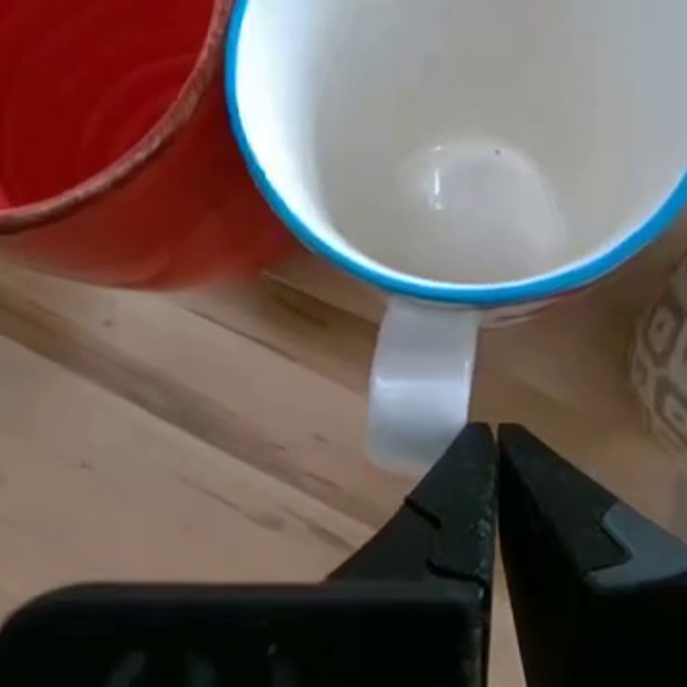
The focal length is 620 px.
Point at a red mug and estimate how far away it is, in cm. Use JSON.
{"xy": [21, 132], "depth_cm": 16.2}
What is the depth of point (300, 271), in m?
0.256
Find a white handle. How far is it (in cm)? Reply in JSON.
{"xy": [428, 334], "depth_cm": 11.1}
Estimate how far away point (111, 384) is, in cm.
25.4
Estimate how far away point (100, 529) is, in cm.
24.7
